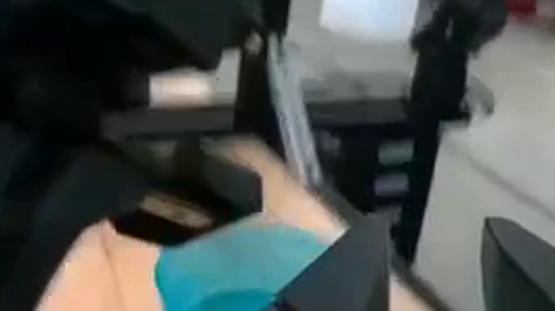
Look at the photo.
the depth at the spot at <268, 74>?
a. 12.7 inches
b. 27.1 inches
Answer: b. 27.1 inches
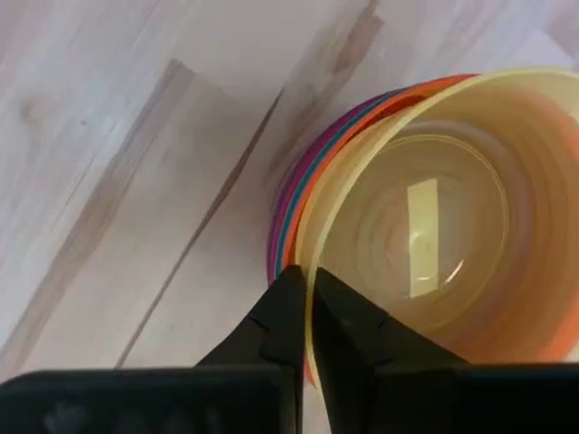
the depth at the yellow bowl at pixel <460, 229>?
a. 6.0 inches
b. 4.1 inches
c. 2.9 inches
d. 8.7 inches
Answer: a. 6.0 inches
